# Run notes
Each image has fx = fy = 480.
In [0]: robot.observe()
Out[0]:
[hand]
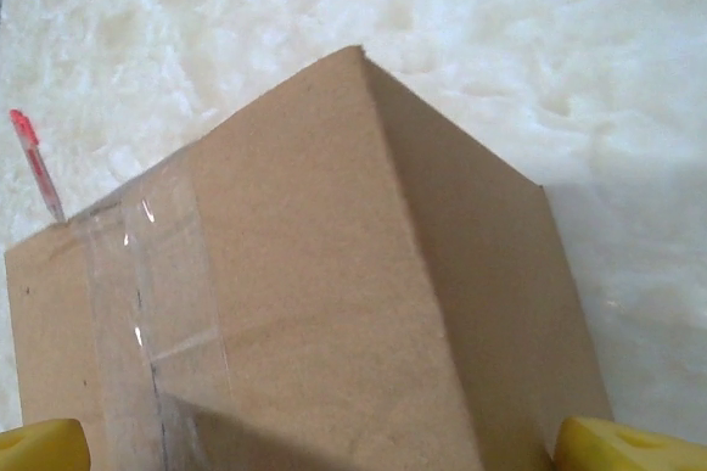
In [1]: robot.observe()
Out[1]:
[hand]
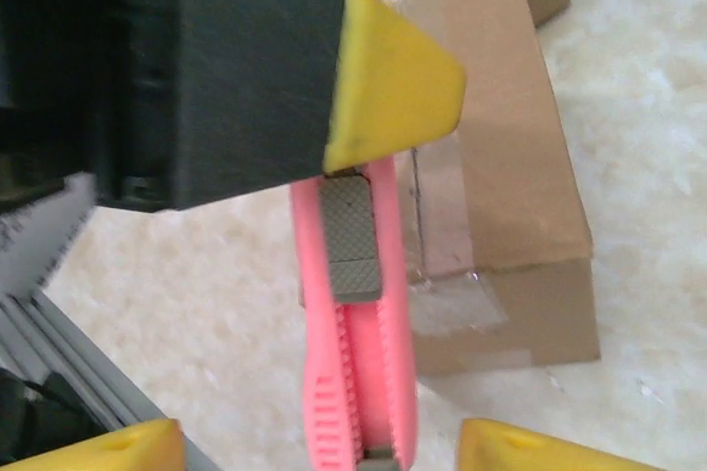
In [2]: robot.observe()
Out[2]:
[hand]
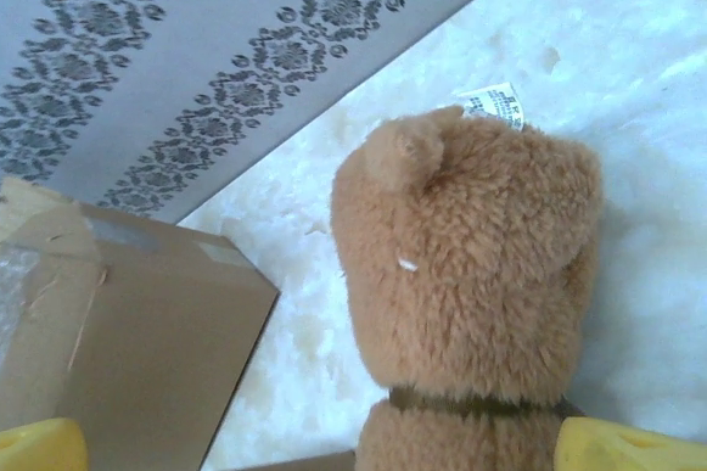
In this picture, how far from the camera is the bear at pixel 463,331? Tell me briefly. Around 19.3 centimeters.
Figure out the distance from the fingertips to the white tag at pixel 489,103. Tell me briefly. 17.3 centimeters, roughly.
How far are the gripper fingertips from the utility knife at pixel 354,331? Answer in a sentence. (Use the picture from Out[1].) That's about 4.8 centimeters.
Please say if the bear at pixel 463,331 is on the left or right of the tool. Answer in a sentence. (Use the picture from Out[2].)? That's right.
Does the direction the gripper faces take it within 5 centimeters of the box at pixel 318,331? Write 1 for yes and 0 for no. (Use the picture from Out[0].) 1
